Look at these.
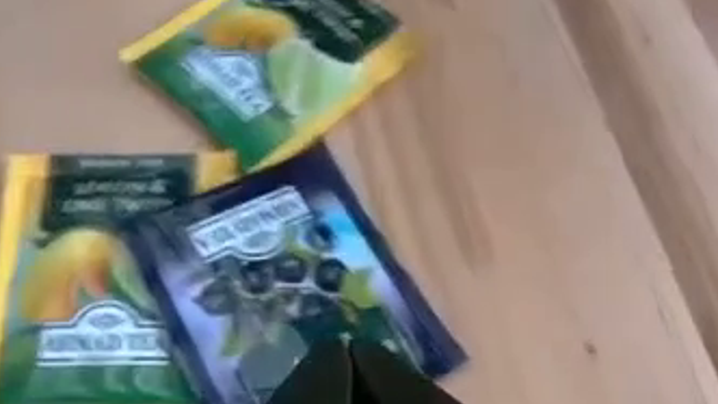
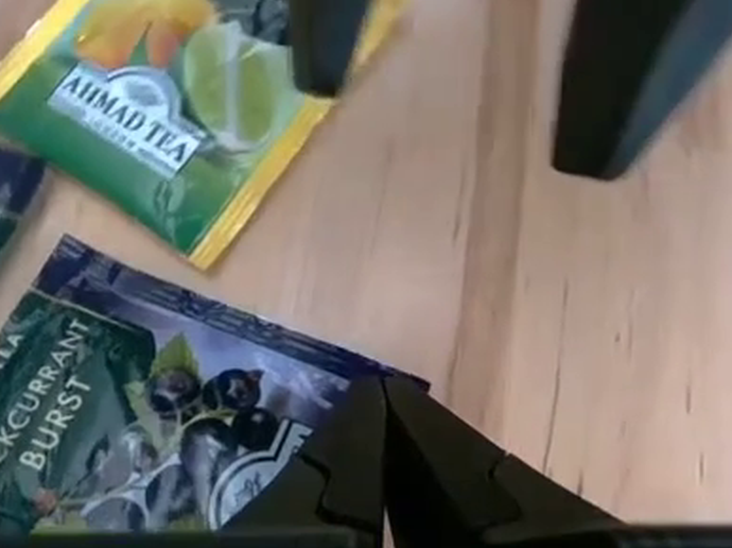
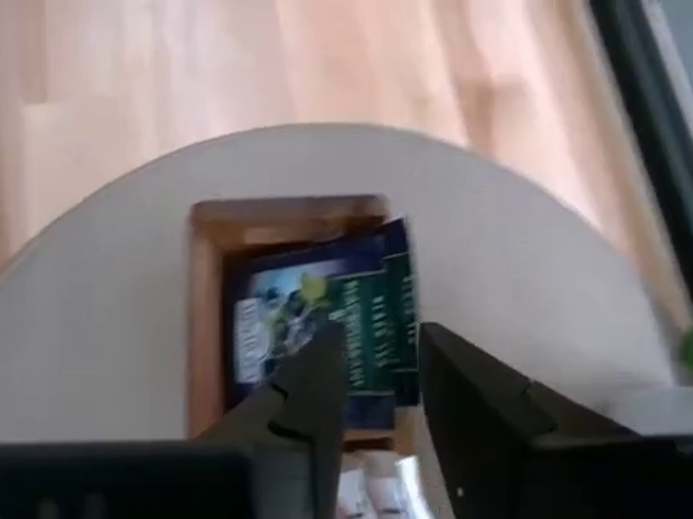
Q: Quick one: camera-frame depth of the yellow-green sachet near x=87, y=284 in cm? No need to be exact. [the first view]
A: 18
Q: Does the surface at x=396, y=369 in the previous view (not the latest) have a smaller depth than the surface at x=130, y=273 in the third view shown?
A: yes
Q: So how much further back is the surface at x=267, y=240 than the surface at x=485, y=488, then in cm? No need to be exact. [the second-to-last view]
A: 5
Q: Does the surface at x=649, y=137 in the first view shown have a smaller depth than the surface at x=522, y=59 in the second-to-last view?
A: no
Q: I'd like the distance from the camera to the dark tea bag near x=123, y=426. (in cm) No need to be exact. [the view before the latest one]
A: 11
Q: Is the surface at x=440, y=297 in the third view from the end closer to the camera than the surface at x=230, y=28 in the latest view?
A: yes
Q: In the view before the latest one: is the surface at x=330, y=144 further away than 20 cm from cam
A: no
